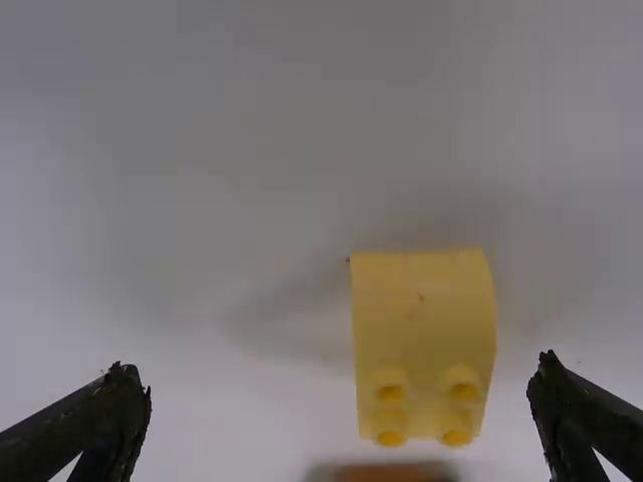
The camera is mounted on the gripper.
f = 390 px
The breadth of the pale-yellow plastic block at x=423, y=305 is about 1 inch.
